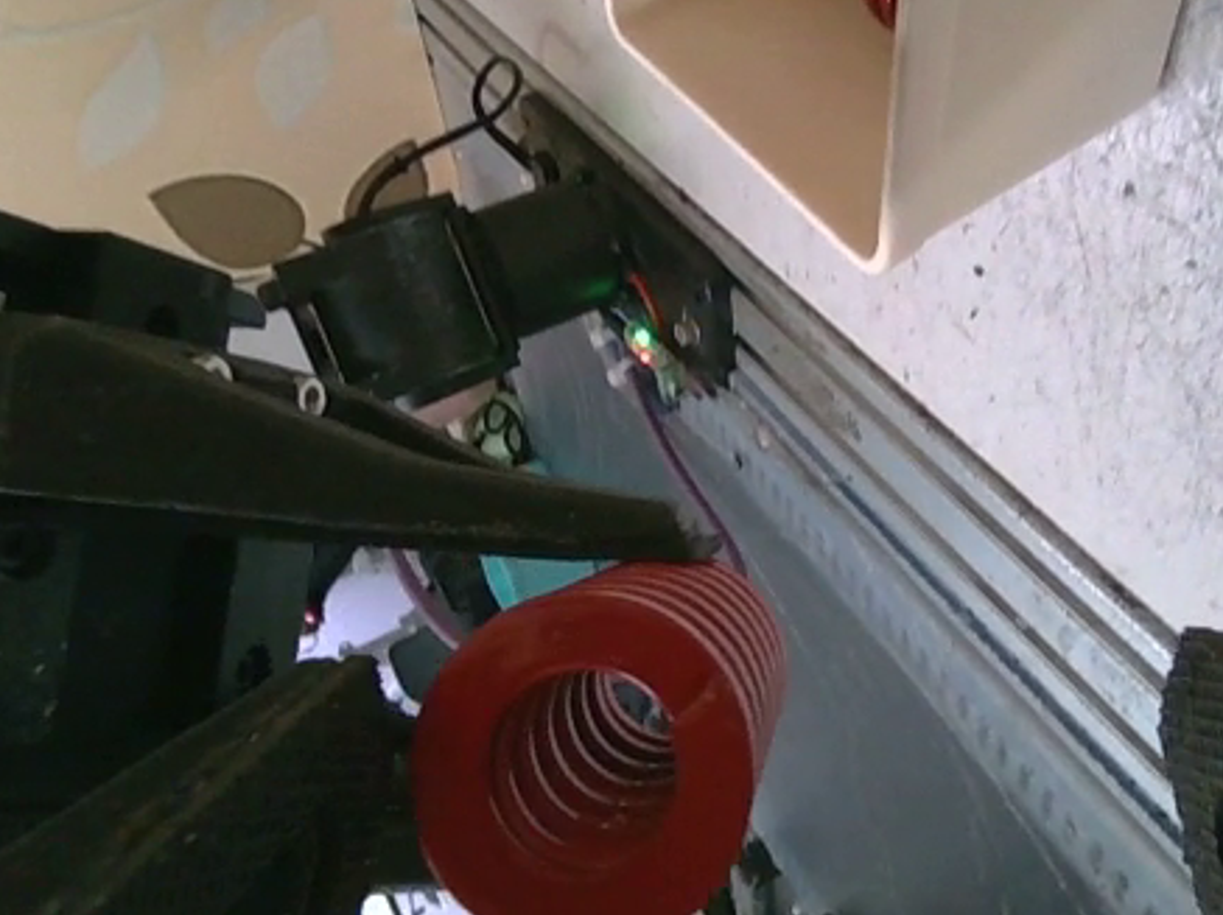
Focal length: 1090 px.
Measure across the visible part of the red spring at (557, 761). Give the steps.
Physical size: about 3.2 cm
Edge pixels: (412, 761), (762, 761)
Size in the image = 762 - 412 = 350 px
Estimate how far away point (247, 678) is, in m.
0.17
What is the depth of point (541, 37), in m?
0.55
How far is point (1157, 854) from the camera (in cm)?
30.8
